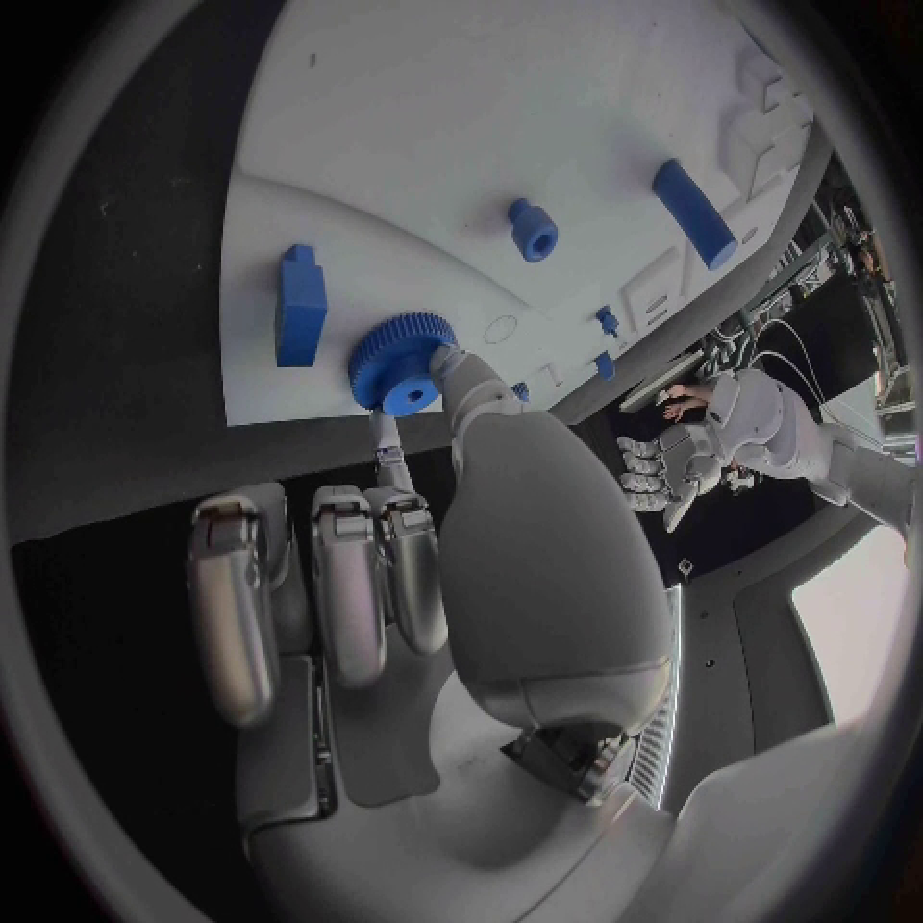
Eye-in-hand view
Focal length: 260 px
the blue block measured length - 32 millimeters.
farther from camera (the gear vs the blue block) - The gear.
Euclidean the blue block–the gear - 66 millimeters.
